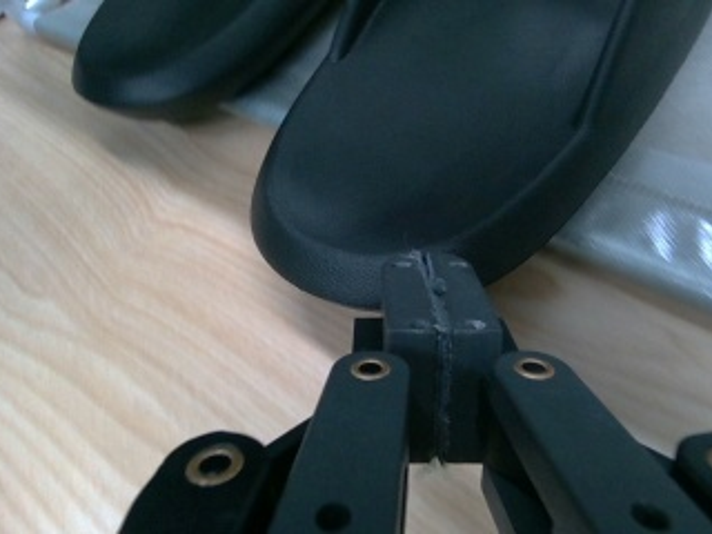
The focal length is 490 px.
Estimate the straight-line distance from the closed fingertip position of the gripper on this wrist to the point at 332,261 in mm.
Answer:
22

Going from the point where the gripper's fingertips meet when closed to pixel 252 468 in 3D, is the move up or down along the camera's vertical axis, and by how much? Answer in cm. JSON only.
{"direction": "down", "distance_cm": 1.7}

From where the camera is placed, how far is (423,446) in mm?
81

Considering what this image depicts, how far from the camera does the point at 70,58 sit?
0.269m

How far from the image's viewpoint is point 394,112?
0.502 feet

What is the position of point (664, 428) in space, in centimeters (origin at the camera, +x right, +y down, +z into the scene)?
(7.5, 3.9, 11.3)

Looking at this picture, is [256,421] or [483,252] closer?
[483,252]

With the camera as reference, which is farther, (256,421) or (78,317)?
(78,317)

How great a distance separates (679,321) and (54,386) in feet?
0.641

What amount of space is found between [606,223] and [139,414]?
0.505 feet

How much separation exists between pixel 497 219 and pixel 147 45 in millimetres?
152

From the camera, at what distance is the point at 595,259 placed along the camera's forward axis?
13.4cm

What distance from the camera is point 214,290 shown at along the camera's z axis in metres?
0.170

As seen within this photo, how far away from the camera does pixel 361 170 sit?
0.138 meters

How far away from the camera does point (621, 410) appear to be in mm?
117

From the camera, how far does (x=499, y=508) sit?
0.068 meters

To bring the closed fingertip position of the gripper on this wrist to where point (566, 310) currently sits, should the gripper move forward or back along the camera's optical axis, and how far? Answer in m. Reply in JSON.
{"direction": "forward", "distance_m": 0.021}

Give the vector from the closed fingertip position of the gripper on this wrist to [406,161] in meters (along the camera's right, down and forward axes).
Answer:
(-0.001, -0.036, 0.022)

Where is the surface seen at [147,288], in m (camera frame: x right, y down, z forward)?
(-0.075, 0.008, 0.179)

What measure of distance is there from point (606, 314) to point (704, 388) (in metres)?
0.028

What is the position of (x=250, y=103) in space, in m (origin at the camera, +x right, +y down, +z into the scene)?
(-0.043, -0.067, 0.201)

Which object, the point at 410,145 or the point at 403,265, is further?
the point at 410,145

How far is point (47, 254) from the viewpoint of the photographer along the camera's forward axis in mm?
201

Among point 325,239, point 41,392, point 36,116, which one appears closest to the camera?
point 325,239

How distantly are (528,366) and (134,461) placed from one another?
127mm

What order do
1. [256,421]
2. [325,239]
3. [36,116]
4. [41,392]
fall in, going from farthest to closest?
[36,116] > [41,392] > [256,421] > [325,239]

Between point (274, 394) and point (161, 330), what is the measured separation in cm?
5.0
